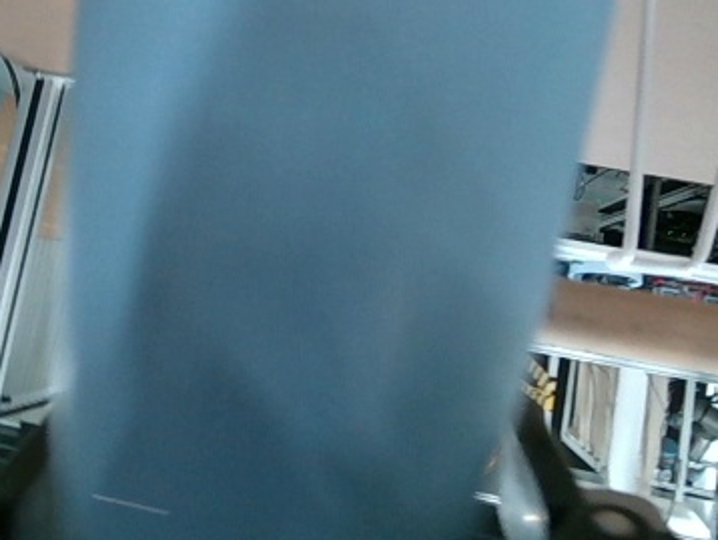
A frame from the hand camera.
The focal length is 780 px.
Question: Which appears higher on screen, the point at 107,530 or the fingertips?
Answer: the fingertips

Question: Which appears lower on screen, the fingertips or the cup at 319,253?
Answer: the fingertips

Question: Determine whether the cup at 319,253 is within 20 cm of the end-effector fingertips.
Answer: yes

